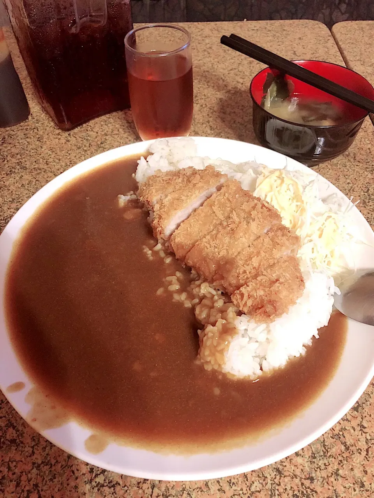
depth reading for the shredded cabbage - 16.6 in
range to the point at (82, 301) - 15.6 in
d(the drinking glass seen at (160, 79), the tonkatsu cutlet seen at (227, 238)) - 6.2 in
further back: the tonkatsu cutlet seen at (227, 238) or the drinking glass - the drinking glass
